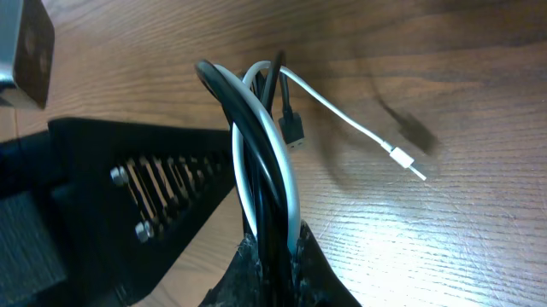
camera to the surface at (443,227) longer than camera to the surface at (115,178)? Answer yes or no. Yes.
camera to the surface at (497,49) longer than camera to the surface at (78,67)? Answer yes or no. No.
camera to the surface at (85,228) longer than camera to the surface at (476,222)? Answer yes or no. No.
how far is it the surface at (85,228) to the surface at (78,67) I get 52.4 centimetres.
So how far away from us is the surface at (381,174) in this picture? I'd estimate 21.0 centimetres.
